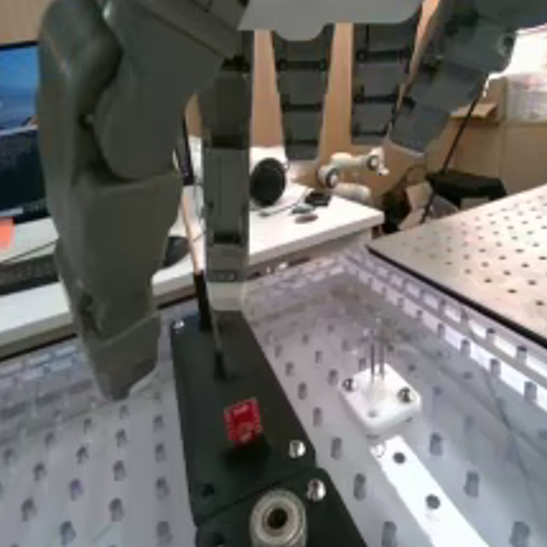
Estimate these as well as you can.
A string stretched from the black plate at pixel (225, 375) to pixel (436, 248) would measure 294 mm.
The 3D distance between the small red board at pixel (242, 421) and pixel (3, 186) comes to 997 mm.
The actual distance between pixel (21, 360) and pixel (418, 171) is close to 3390 mm.
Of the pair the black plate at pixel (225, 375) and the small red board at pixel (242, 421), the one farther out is the black plate.
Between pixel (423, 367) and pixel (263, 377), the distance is 115 mm.
